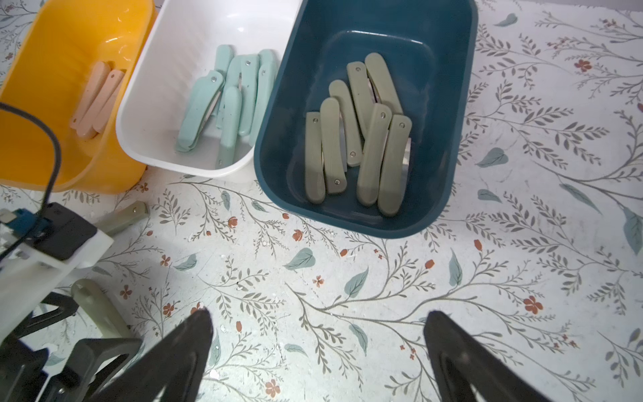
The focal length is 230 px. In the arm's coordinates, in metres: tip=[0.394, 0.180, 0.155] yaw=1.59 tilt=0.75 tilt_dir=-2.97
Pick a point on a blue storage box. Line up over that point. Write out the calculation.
Blue storage box: pixel (420, 32)
Spot straight below the gripper: (338, 290)
Offset right in the picture: about 0.102 m
Offset up in the picture: about 0.267 m
Picture right, in the arm's axes = (cos(yaw), sin(yaw)) = (cos(1.59), sin(1.59)) = (-0.019, 1.000)
Picture up, in the arm's axes = (-sin(yaw), cos(yaw)) = (-1.000, -0.019)
Move = offset right * picture right + offset up * picture up = 0.102 * (-0.019, 1.000) + 0.267 * (-1.000, -0.019) = (-0.269, 0.097) m
Target = tip + move = (0.394, 0.180) + (-0.269, 0.097) = (0.125, 0.277) m
Length of the move = sqrt((-0.269)^2 + 0.097^2) = 0.286 m
Lined up already (within 0.02 m)? 0.286 >= 0.02, so no
